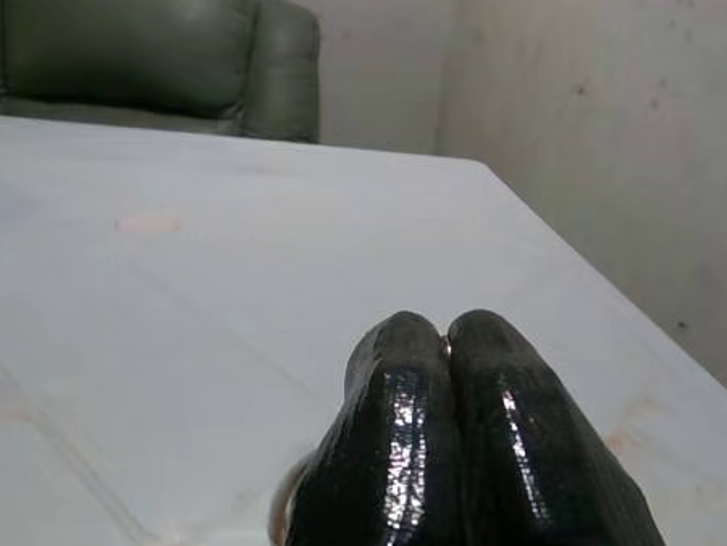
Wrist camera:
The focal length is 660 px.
Can you tell how far the spot at (286, 273) is from the camera, in cm? Just the number.

47.5

Which of these two is further from the camera: the spot at (521, 478), the spot at (270, 331)?

spot at (270, 331)

Would you say the spot at (553, 323) or the spot at (183, 378) is farther from the camera?

spot at (553, 323)

What's the depth of the spot at (385, 382) in this frame, in cm? Just the number.

7.2

Checking: how far is the spot at (301, 394) from my camera right now, in cm? Just the number.

32.5

Find the real distance, not the image one, between the spot at (286, 273) and the spot at (553, 323). In cm, please. Just the number.

19.0

